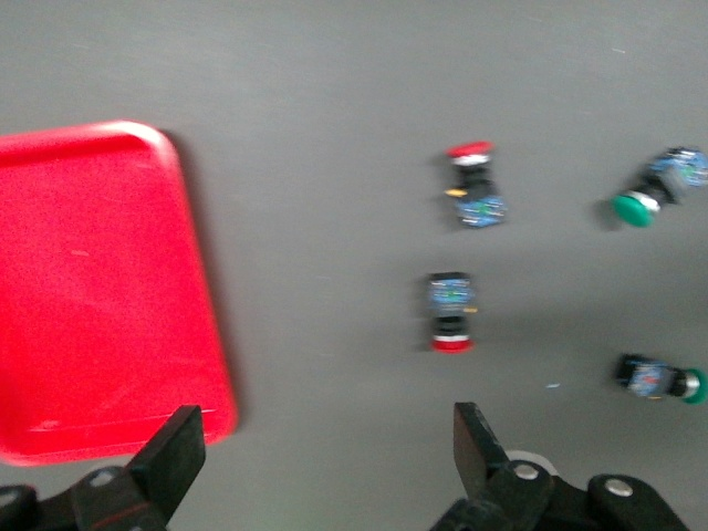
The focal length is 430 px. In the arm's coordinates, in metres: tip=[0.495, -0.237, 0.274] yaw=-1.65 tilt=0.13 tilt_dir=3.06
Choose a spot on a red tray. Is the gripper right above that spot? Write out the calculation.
Red tray: at (100, 288)
Where the gripper would land: (347, 271)
Offset right in the picture: about -0.257 m
Offset up in the picture: about -0.012 m
Picture right, in the arm's axes = (cos(yaw), sin(yaw)) = (cos(-1.65), sin(-1.65)) = (-0.079, -0.997)
Picture up, in the arm's axes = (-sin(yaw), cos(yaw)) = (0.997, -0.079)
Move = offset right * picture right + offset up * picture up = -0.257 * (-0.079, -0.997) + (-0.012) * (0.997, -0.079) = (0.008, 0.257) m
New position = tip + move = (0.495, -0.237) + (0.008, 0.257) = (0.503, 0.020) m
Distance to move = sqrt(0.008^2 + 0.257^2) = 0.257 m
Lined up (within 0.02 m)? 0.257 >= 0.02, so no
